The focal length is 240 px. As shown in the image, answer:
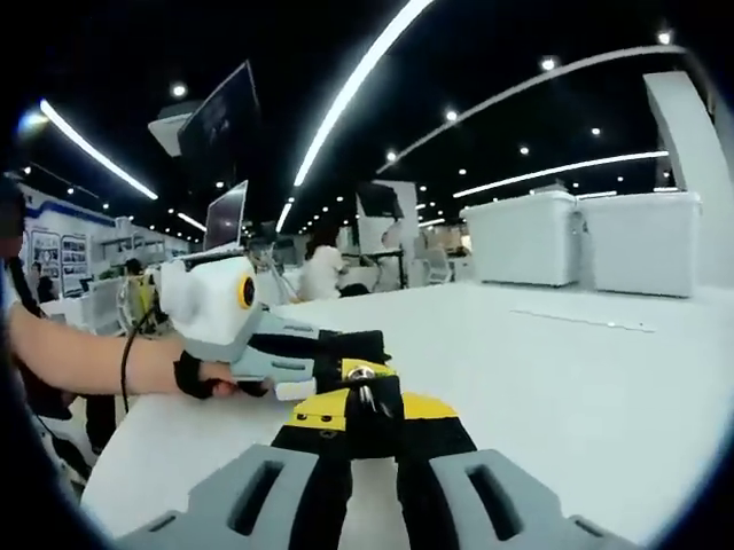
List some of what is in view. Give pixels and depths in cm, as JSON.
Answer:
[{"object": "seated person", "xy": [314, 268], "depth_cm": 174.4}]

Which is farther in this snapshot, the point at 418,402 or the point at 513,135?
the point at 513,135

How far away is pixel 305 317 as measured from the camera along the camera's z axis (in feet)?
1.736

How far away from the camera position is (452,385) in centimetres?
20.4

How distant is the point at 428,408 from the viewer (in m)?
0.091

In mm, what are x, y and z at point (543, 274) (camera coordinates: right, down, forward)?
(503, -6, 612)

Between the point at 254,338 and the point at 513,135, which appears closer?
the point at 254,338

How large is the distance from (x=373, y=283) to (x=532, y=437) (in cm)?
221.7

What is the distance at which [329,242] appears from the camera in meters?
1.848

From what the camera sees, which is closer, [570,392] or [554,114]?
[570,392]

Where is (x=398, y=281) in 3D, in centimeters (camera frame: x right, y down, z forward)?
(20.7, 4.6, 233.1)

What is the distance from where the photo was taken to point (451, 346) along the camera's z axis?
0.300 meters

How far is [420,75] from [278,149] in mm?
2348

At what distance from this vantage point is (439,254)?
118.67 inches

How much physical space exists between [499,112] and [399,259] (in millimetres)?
2733

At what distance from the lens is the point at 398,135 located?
336.1 centimetres

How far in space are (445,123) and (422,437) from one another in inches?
147.85

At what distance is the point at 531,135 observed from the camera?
2.903 metres
